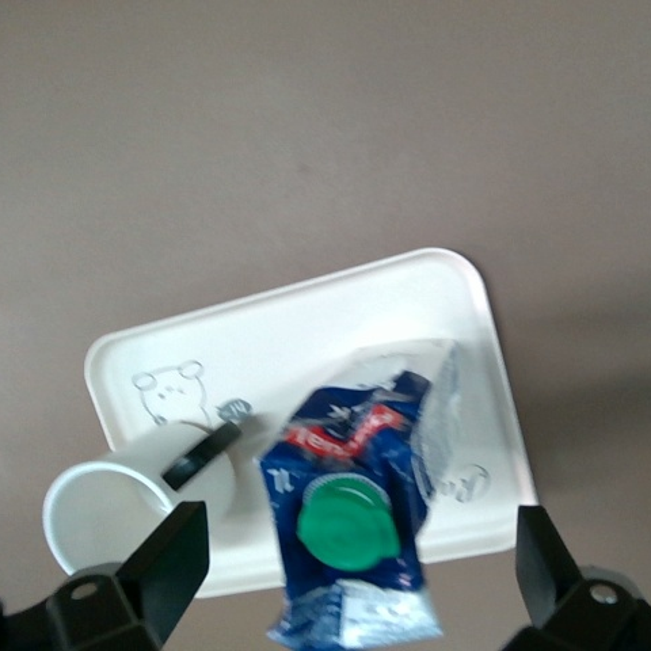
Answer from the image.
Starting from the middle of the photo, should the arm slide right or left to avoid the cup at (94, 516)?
right
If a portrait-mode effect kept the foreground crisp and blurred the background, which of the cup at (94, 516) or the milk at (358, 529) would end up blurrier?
the cup
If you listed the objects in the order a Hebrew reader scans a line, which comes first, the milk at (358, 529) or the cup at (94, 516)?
the milk
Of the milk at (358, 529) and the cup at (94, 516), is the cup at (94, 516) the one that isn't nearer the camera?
yes
